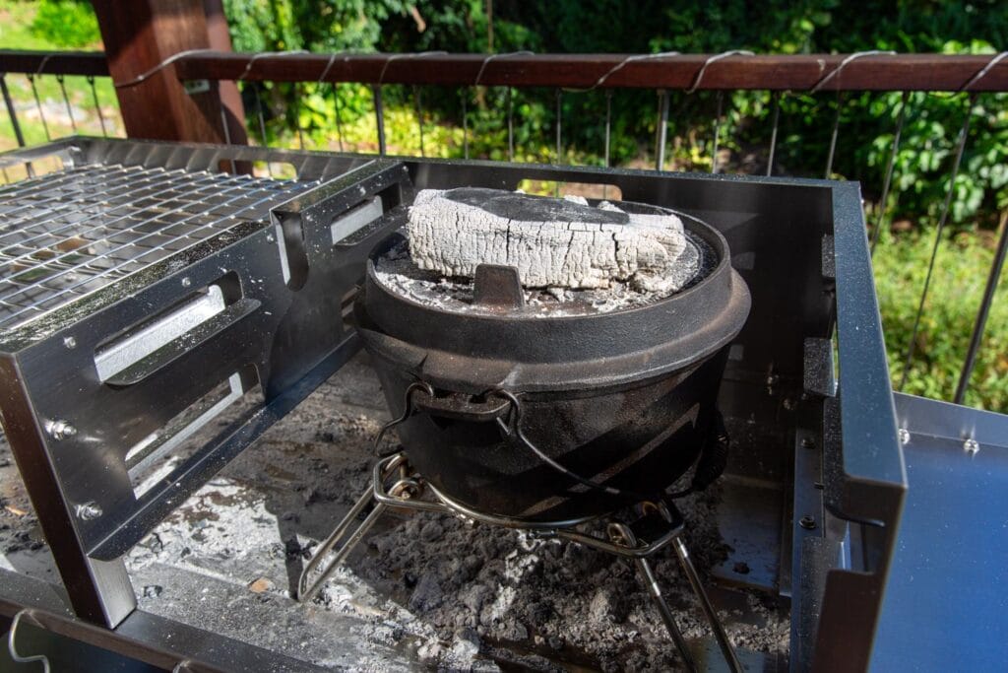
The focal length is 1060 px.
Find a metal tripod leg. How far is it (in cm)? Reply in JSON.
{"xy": [343, 549], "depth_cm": 87.9}
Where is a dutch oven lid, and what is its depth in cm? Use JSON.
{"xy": [551, 337], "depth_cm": 70.4}
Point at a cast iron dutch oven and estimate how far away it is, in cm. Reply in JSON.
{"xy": [554, 389], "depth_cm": 69.9}
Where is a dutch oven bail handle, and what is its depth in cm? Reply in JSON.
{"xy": [485, 412], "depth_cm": 69.1}
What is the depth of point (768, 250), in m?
1.007
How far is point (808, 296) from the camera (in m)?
1.014
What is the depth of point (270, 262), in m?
0.900
